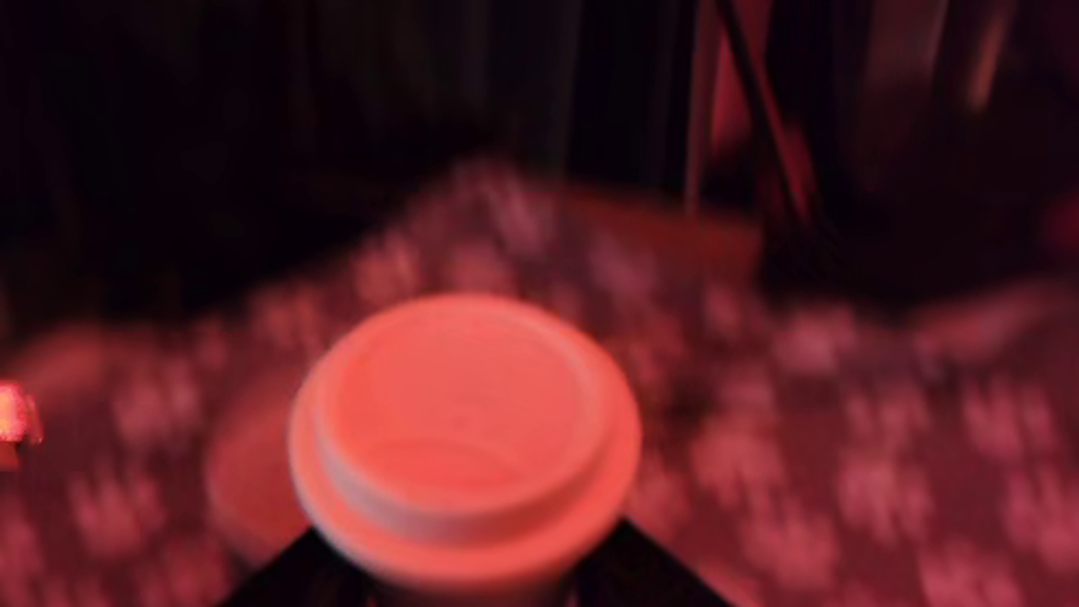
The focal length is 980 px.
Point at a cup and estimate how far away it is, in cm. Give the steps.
Location: (466, 437)
Endpoints: (348, 556), (619, 372)
Span in pixels = sqrt((619 - 348)^2 + (556 - 372)^2) = 328 px
True span ≈ 3.5 cm
Depth = focal length * true span / span in pixels = 980 * 3.5 / 328 = 10.5 cm
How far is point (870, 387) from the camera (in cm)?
38.2
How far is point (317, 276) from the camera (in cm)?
50.3
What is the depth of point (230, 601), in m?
0.098
